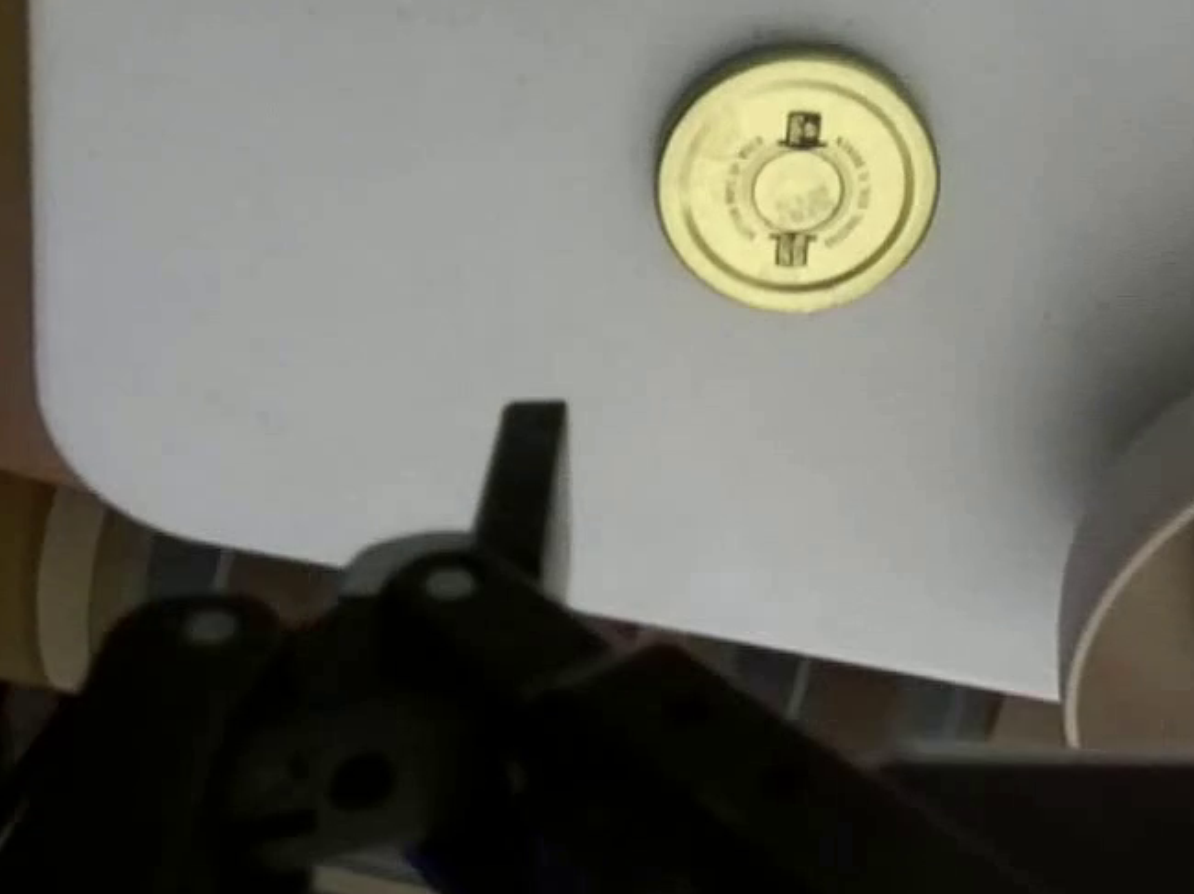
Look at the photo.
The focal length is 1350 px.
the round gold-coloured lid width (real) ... 6.5 centimetres
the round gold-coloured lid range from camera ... 31.0 centimetres
